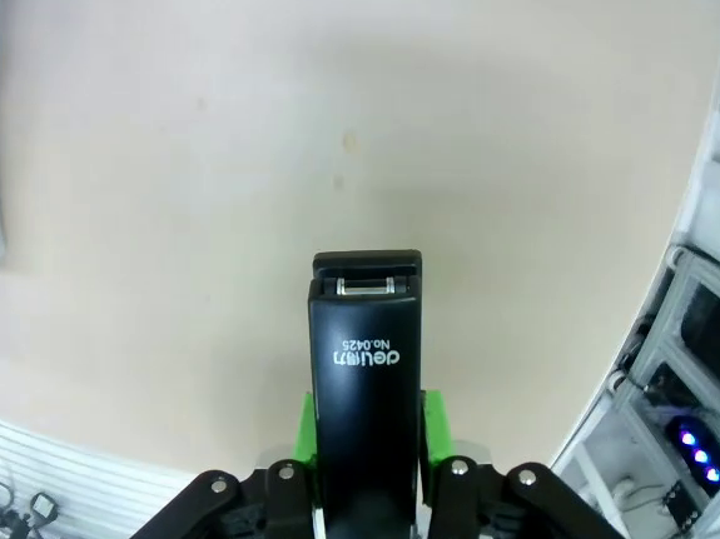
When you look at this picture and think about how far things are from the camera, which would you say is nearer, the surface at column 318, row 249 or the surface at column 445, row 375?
the surface at column 318, row 249
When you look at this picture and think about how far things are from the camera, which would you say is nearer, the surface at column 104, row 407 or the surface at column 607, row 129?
the surface at column 607, row 129
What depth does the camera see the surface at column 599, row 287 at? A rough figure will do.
27 cm
